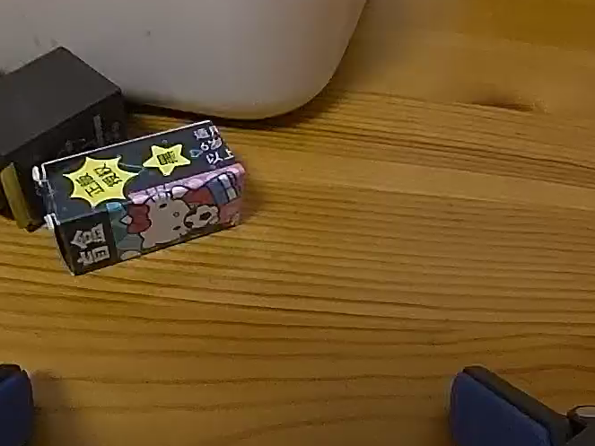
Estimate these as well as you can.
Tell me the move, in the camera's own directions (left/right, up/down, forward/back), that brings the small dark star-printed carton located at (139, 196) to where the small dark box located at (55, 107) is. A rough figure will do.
26 mm to the left, then 25 mm up, then 10 mm forward
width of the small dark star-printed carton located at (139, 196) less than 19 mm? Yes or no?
no
